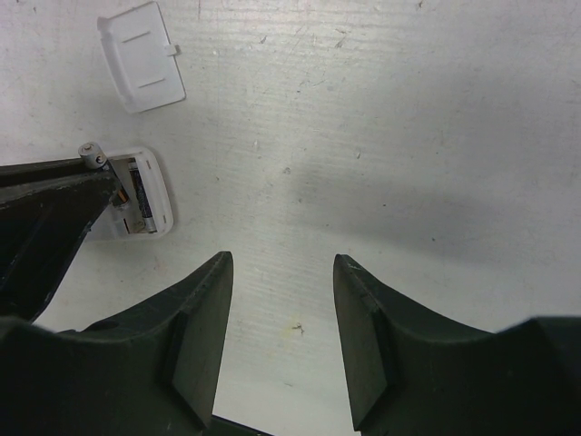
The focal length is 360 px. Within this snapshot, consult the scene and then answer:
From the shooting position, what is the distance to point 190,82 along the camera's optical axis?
0.187m

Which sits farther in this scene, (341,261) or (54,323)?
(54,323)

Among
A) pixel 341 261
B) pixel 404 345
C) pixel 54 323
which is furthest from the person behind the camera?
pixel 54 323

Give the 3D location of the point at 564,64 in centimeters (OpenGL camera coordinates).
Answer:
(11.2, 6.2, -14.4)

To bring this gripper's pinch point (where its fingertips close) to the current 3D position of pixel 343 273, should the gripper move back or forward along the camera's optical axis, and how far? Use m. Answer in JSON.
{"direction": "back", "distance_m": 0.026}

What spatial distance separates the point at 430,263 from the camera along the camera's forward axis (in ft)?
0.618

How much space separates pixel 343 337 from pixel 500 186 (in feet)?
0.353

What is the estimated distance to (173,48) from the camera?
18.2 centimetres

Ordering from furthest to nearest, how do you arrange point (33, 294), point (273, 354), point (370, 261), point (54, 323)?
point (54, 323) > point (273, 354) > point (370, 261) > point (33, 294)

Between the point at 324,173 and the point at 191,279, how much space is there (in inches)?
3.94

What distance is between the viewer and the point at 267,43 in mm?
171

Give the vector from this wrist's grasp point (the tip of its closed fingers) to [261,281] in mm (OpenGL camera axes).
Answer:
(-14, -21, -71)

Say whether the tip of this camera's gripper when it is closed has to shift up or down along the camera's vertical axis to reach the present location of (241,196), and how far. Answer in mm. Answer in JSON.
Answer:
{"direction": "up", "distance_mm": 30}

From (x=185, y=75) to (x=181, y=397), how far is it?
161 millimetres

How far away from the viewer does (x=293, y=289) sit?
21.7 cm

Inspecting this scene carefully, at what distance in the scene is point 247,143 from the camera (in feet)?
0.629

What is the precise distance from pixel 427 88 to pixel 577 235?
3.89 inches

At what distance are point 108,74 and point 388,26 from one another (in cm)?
15.1

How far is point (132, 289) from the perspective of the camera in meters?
0.252

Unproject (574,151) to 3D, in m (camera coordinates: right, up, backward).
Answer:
(0.124, 0.028, -0.154)

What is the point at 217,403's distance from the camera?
0.892ft

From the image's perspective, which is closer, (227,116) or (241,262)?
(227,116)

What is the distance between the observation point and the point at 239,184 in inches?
7.92

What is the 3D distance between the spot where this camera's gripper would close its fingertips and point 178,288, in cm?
5.5

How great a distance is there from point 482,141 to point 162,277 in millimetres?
205

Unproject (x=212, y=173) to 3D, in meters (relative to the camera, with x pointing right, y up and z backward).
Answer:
(-0.043, 0.025, -0.203)

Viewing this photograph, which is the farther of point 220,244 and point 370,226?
point 220,244
